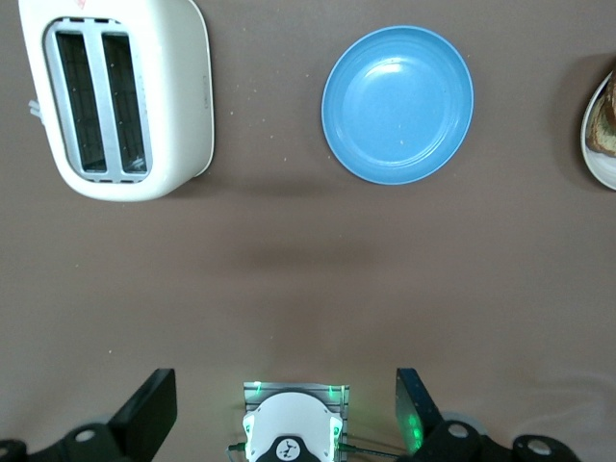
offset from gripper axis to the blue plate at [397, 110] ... Right: 13 centimeters, up: 20 centimeters.
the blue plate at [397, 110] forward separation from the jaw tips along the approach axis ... 36 centimeters.
